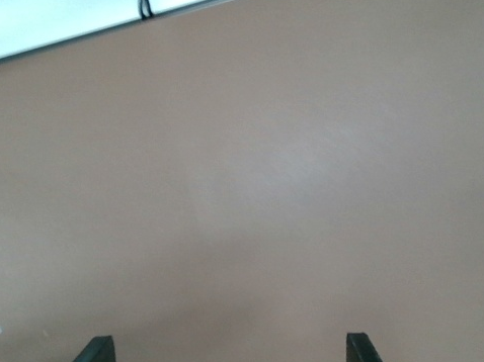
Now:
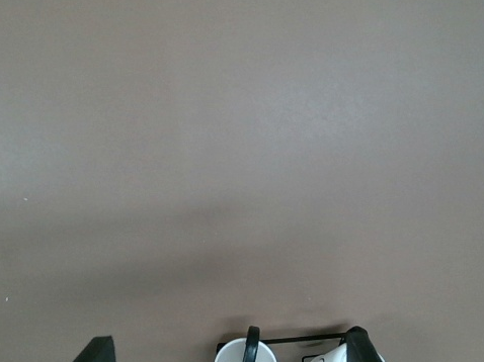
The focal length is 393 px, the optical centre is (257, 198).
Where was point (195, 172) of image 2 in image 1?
[223, 269]
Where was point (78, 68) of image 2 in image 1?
[82, 184]
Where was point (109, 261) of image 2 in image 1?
out of view
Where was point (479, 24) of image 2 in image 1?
[480, 67]
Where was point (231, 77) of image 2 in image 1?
[243, 164]
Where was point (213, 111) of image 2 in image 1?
[230, 202]
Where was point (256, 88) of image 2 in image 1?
[271, 170]
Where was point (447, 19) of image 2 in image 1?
[448, 68]
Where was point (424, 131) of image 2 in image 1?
[452, 182]
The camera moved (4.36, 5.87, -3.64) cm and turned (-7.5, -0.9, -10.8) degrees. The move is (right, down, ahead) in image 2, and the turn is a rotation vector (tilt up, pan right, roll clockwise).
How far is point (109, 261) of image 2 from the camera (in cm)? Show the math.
Same point in image 1: out of view, so can't triangulate
Depth ≈ 61.8 cm
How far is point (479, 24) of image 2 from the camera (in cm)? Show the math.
Same point in image 1: (480, 67)
Lens distortion: small
Without the rotation = (480, 67) rotated by (7.5, 0.9, 10.8) degrees = (526, 54)
Parallax in x = 526 − 479 = 47 px
Pixels from centre = 526 − 257 = 269 px
Depth = (focal length × move right − pixels from centre × move ahead) ÷ parallax = (393 × 4.36 − 269 × (-3.64)) ÷ 47 = (1713.48 − (-979.16)) ÷ 47 = 2692.64 ÷ 47 = 57.3 cm
